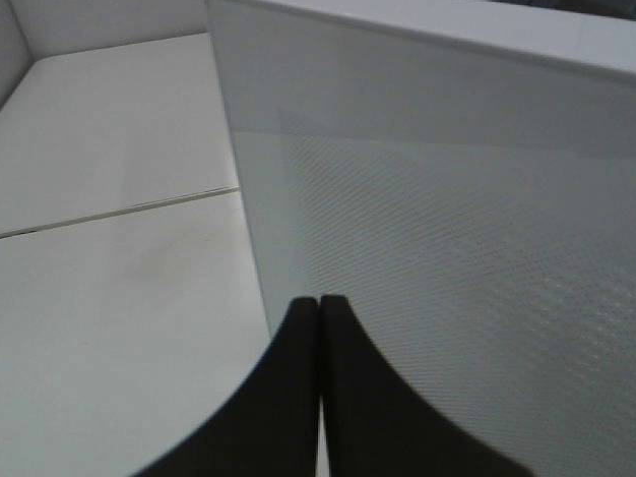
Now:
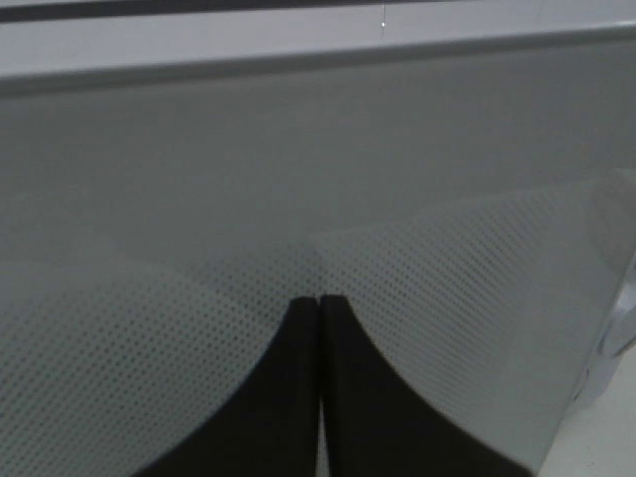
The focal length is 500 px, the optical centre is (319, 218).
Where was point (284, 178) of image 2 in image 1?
out of view
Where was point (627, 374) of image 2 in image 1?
out of view
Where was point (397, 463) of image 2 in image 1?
on the gripper
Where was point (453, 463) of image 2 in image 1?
on the gripper
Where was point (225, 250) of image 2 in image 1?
out of view
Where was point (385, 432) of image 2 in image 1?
on the gripper
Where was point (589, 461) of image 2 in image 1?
out of view
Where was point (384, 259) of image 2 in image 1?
out of view
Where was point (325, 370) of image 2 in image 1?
on the gripper
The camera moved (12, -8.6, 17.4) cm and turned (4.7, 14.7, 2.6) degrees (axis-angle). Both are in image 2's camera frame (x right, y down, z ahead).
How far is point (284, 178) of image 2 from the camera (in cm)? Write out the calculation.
Match in image 1: out of view, so can't triangulate
Depth ≈ 10.7 cm
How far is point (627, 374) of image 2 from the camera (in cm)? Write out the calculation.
Match in image 1: out of view, so can't triangulate
Depth ≈ 33.3 cm
